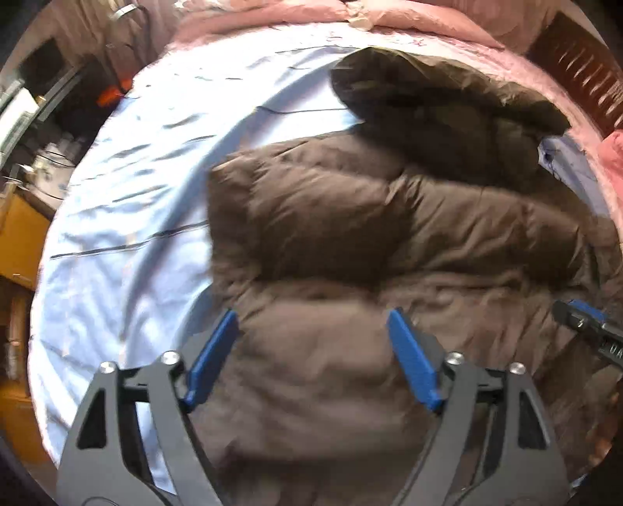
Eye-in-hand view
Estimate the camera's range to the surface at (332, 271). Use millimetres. 163
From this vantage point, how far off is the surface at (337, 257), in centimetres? 16.1
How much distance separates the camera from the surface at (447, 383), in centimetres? 6.1
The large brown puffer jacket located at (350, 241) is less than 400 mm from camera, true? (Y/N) Y
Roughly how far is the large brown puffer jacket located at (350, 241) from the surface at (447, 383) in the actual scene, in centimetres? 11.0
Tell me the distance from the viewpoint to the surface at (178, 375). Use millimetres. 64
